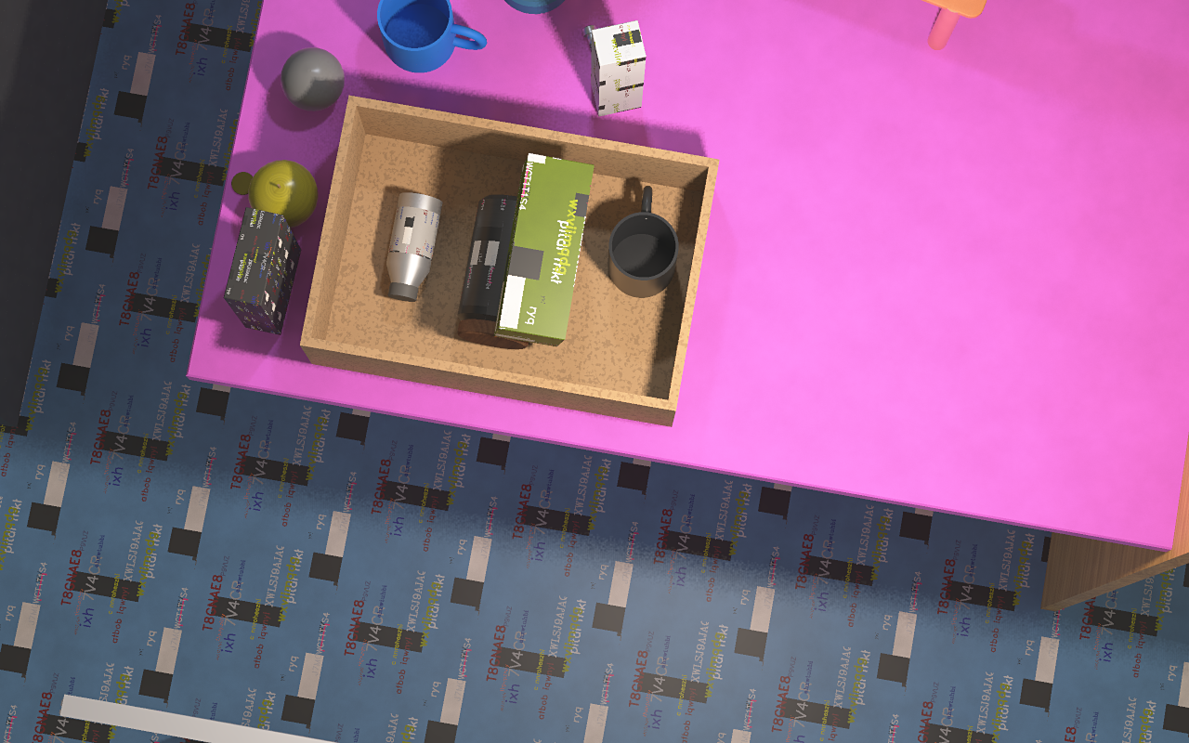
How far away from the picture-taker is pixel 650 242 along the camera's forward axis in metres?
2.761

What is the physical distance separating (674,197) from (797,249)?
14.0 cm

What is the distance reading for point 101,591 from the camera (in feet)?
11.443

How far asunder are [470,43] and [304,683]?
3.474ft

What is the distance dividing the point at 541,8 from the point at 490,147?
16.4 cm

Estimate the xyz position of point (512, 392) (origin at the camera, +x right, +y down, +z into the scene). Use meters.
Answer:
(-0.084, 0.021, 2.692)

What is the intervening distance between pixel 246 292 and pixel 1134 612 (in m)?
1.447

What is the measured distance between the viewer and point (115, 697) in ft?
11.372

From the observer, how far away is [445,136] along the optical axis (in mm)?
2731

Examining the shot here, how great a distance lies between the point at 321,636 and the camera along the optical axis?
11.417ft

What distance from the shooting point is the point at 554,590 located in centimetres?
349.1

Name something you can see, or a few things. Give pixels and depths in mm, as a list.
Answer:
- ball (312, 79): 2726 mm
- box (263, 271): 2586 mm

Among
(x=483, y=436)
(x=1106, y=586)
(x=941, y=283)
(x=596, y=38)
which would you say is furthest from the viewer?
(x=483, y=436)

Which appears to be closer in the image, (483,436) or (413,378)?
(413,378)

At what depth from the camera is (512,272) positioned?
2580 millimetres

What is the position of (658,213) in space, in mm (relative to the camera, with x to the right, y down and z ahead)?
(67, -166, 2770)

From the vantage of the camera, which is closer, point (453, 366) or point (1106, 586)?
point (453, 366)

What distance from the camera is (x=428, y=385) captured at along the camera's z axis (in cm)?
274.3
